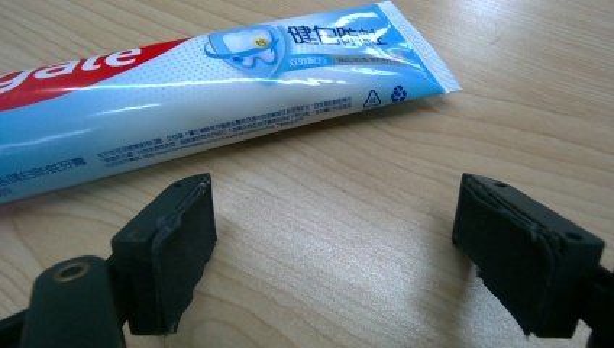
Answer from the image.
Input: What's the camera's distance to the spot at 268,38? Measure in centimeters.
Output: The spot at 268,38 sits about 11.2 cm away.
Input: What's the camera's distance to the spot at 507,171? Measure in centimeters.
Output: The spot at 507,171 sits about 11.5 cm away.
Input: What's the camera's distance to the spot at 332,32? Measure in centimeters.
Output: The spot at 332,32 sits about 12.3 cm away.
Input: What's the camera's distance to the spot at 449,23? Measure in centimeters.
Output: The spot at 449,23 sits about 15.5 cm away.
